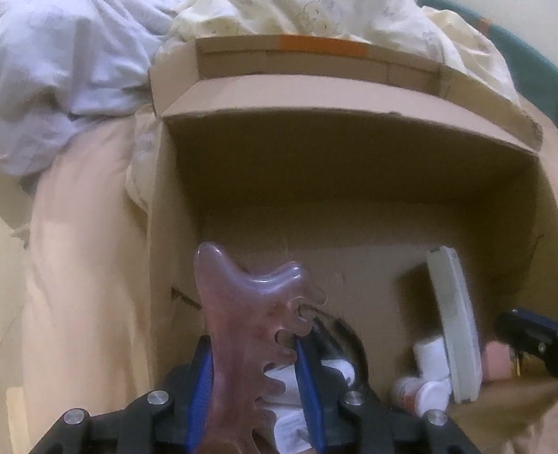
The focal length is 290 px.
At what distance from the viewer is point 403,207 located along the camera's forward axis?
236 mm

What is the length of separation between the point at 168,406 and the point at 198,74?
28.9cm

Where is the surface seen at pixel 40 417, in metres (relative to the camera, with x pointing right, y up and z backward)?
(-0.205, -0.155, -0.137)

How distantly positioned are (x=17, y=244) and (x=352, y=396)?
1.222m

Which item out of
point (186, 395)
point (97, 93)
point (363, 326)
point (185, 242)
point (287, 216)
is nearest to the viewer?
point (186, 395)

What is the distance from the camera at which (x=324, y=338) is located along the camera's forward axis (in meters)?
0.178

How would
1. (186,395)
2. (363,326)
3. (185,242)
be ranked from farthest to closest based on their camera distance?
(363,326), (185,242), (186,395)

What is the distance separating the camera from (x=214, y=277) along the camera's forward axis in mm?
104

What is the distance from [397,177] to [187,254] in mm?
158

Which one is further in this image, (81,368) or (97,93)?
(97,93)

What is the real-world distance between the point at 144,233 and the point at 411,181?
0.233 metres

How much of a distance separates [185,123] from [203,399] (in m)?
0.124

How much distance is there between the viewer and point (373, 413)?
0.219 ft

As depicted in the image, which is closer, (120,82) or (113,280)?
(113,280)

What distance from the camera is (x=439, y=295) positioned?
0.182 m

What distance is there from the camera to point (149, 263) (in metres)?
0.099

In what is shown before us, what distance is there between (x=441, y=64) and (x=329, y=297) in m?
0.316

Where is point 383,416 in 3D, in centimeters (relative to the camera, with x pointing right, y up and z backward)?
(3.2, -5.3, -6.5)

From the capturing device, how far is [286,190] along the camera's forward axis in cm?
20.8

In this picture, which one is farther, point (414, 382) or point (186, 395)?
point (414, 382)

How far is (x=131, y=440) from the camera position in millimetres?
49

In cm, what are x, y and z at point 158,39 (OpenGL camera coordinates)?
(-19.6, 33.9, -39.0)

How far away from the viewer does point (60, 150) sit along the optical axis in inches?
12.46
